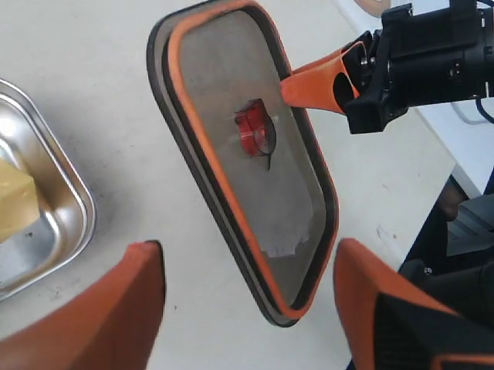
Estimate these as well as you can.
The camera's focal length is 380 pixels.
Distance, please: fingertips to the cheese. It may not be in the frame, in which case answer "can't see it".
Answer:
Roughly 21.3 cm.
